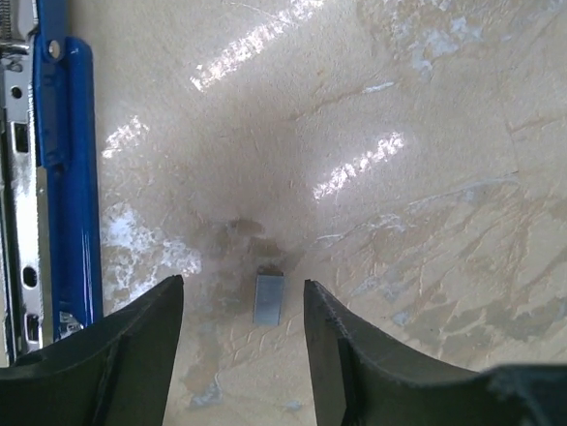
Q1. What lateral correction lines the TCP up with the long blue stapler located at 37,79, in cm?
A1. 7.0 left

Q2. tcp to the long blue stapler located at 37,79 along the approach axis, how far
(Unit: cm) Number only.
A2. 4.3

